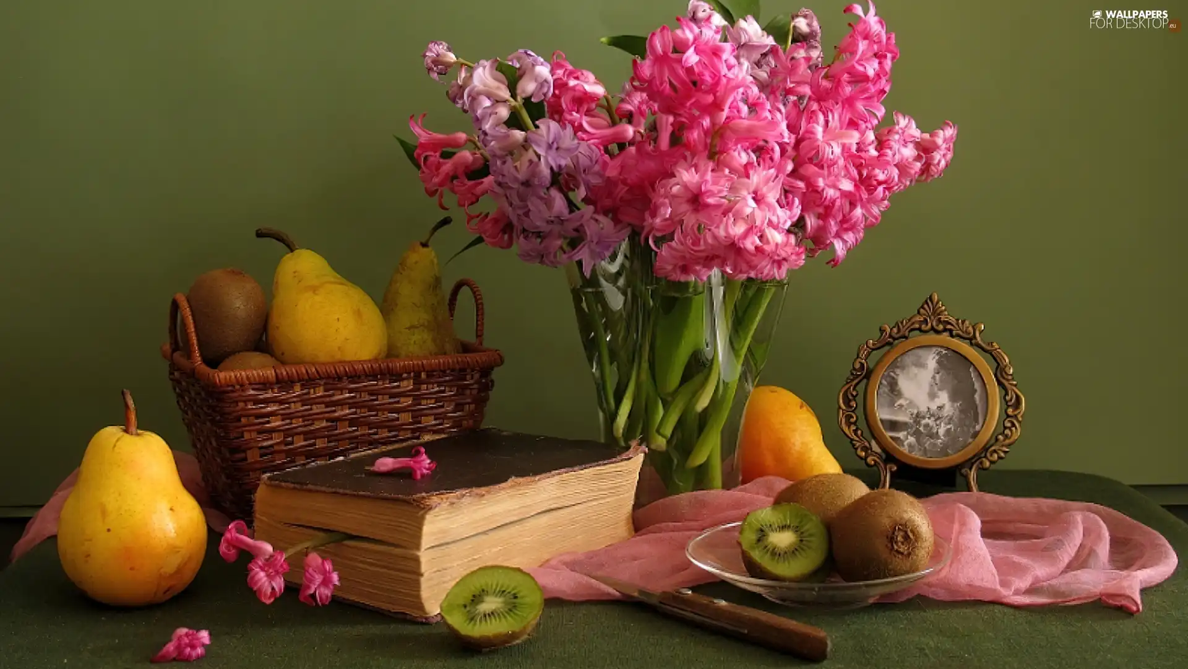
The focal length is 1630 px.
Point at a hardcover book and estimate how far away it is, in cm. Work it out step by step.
Location: (450, 513)
Edge pixels: (258, 538), (632, 488)
Apparent size = sqrt((632 - 258)^2 + (538 - 488)^2) = 377 px
True size ≈ 19.9 cm
Distance from the camera = focal length * true size / apparent size = 1630 * 19.9 / 377 = 86.0 cm
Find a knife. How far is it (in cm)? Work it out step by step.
Location: (733, 619)
Edge pixels: (591, 577), (831, 648)
Apparent size = sqrt((831 - 591)^2 + (648 - 577)^2) = 250 px
True size ≈ 12.1 cm
Distance from the camera = focal length * true size / apparent size = 1630 * 12.1 / 250 = 78.9 cm
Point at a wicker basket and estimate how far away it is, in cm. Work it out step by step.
Location: (318, 405)
Edge pixels: (185, 424), (492, 381)
Apparent size = sqrt((492 - 185)^2 + (424 - 381)^2) = 310 px
True size ≈ 18.6 cm
Distance from the camera = focal length * true size / apparent size = 1630 * 18.6 / 310 = 97.8 cm
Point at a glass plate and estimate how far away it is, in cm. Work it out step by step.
Location: (799, 594)
Edge pixels: (689, 559), (943, 565)
Apparent size = sqrt((943 - 689)^2 + (565 - 559)^2) = 254 px
True size ≈ 12.9 cm
Distance from the camera = focal length * true size / apparent size = 1630 * 12.9 / 254 = 82.8 cm
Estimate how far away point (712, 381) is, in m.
0.971
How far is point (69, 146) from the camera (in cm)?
116.8
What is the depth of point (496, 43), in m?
1.184
